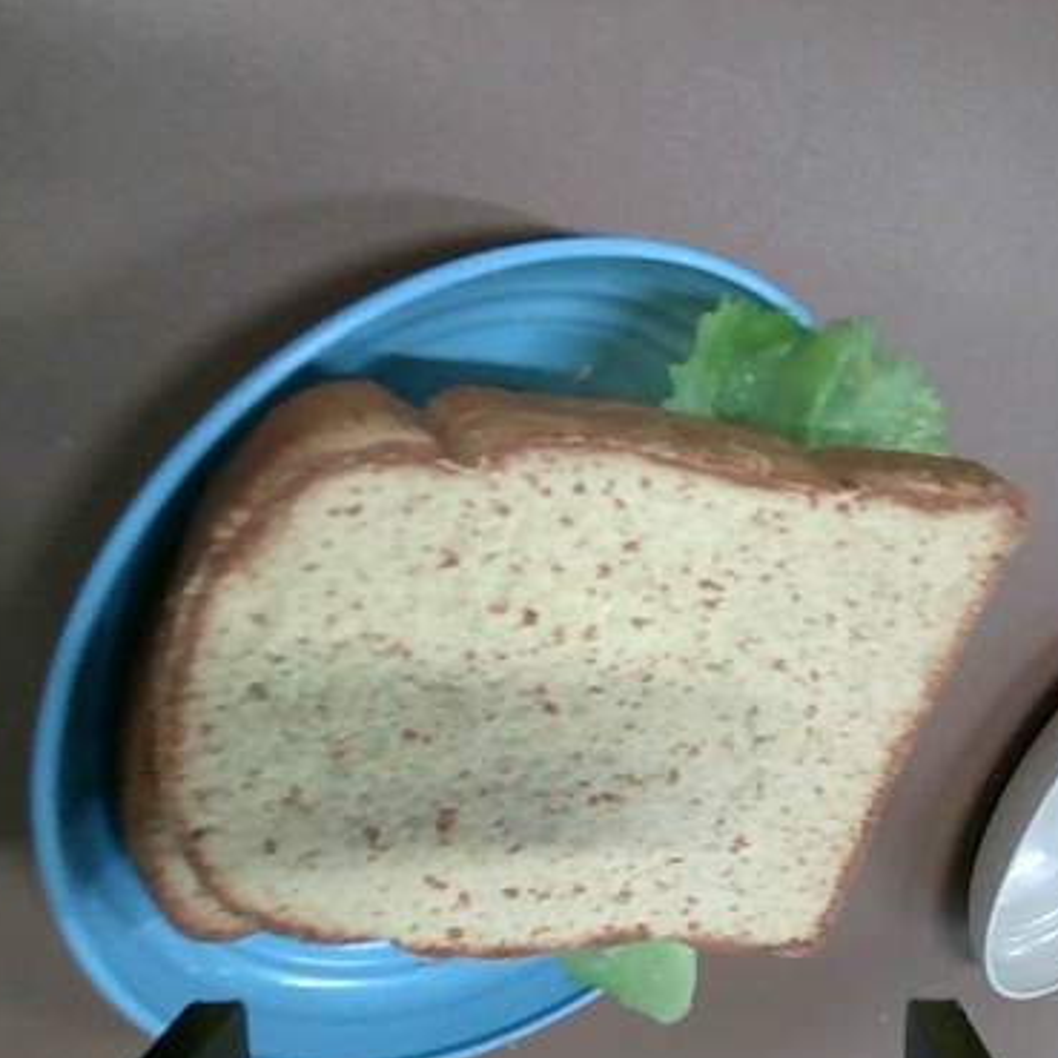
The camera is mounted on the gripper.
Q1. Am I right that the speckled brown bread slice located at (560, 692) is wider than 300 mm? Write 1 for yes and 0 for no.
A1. 0

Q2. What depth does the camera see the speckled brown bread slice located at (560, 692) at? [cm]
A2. Maybe 20.0 cm.

